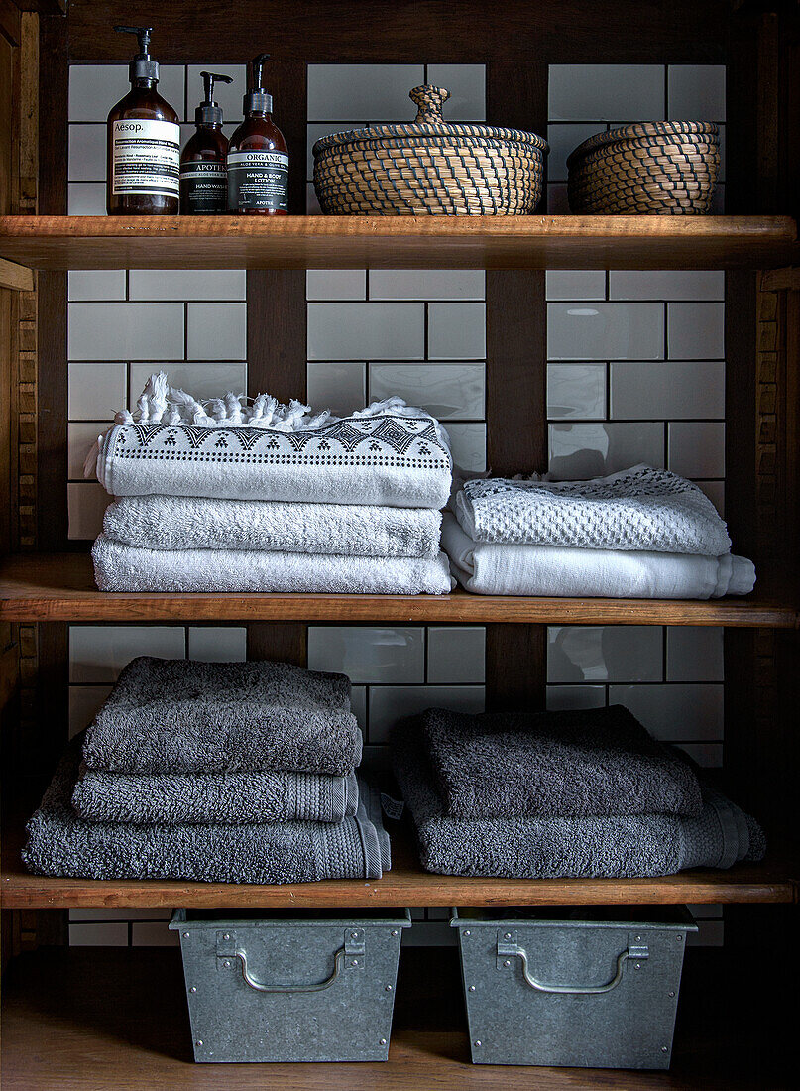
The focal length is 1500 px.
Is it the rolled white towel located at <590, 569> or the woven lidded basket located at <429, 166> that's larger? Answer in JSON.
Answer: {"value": "rolled white towel"}
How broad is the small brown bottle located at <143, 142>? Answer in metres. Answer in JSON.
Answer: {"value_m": 0.08}
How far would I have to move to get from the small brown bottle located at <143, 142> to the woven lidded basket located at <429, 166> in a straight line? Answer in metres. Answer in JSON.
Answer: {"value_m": 0.32}
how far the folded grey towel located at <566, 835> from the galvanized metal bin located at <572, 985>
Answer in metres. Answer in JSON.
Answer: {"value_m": 0.18}
